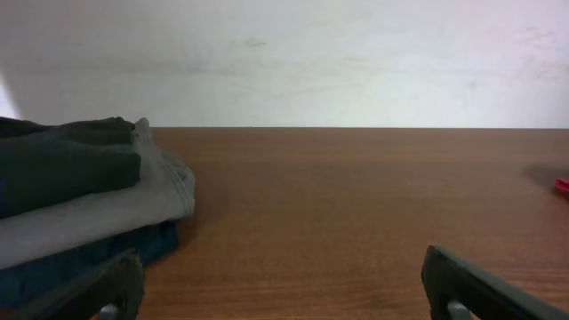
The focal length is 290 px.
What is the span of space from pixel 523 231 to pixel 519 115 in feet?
1.317

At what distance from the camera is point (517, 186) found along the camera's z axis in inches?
17.57

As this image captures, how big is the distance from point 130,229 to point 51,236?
0.061 meters

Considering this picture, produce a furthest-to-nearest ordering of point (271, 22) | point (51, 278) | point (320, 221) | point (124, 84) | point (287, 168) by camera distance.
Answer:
point (124, 84)
point (271, 22)
point (287, 168)
point (320, 221)
point (51, 278)

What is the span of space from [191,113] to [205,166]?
18.4 centimetres

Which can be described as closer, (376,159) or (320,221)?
(320,221)

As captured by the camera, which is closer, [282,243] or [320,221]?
[282,243]

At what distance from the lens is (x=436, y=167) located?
0.490m

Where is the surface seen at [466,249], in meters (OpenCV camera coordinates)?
(0.208, 0.102, 0.329)

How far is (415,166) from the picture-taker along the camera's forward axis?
492 mm

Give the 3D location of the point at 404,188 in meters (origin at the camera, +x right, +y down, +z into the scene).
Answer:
(0.180, 0.042, 0.437)

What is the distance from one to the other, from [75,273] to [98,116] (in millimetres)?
464

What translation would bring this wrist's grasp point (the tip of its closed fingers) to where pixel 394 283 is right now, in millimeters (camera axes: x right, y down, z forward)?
(110, 90, 193)

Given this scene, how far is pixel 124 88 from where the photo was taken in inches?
22.81

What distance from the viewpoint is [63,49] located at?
53.9 cm

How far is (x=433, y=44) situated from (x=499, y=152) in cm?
24.3

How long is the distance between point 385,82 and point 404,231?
346mm

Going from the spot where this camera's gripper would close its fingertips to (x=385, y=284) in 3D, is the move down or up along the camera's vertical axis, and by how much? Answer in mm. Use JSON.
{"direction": "down", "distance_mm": 91}

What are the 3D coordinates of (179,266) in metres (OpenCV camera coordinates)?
(-0.111, 0.111, 0.301)

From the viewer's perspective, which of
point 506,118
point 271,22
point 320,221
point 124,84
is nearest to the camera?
point 320,221

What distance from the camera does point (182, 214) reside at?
0.311 metres

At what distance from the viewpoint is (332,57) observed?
1.843ft

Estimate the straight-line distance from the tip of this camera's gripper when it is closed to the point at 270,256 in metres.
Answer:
0.232

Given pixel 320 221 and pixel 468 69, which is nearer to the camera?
pixel 320 221

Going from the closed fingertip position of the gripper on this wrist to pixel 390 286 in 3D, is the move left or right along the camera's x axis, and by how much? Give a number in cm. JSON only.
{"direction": "right", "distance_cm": 10.5}

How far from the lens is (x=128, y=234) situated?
28.8 cm

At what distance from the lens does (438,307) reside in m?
0.086
